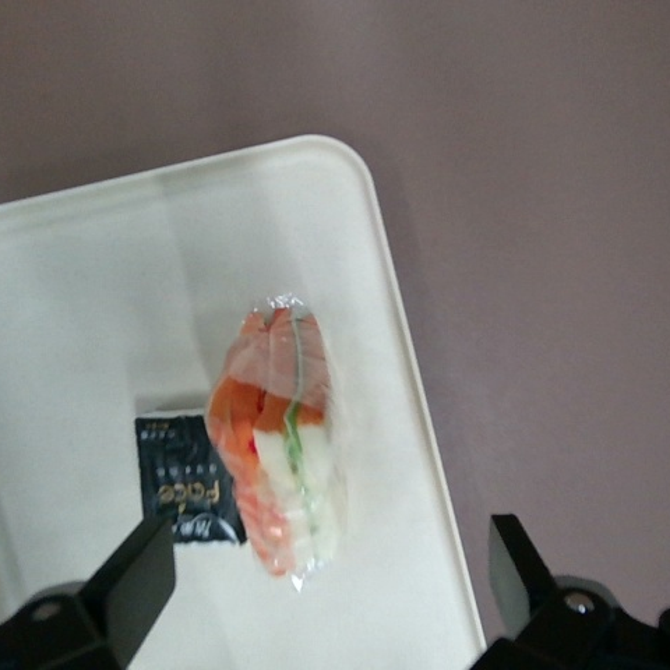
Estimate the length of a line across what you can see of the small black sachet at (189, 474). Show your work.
Physical size: about 6.8 cm
Edges: (184, 415), (196, 542)
Size in the image = sqrt((196 - 184)^2 + (542 - 415)^2) = 128 px
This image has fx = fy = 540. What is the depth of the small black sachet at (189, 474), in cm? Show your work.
Distance from the camera = focal length * physical size / size in the image = 540 * 6.8 / 128 = 28.7 cm
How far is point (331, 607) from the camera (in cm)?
31.3
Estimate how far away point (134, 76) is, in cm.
29.9
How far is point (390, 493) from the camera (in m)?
0.314
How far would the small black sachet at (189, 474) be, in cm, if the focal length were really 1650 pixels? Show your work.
Distance from the camera = focal length * physical size / size in the image = 1650 * 6.8 / 128 = 87.7 cm
